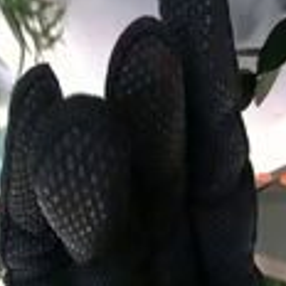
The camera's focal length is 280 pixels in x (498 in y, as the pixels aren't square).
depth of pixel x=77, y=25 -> It's about 0.127 m away.
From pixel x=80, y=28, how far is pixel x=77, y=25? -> Approximately 0.001 m.
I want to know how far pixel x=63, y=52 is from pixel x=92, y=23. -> Roughly 0.024 m.
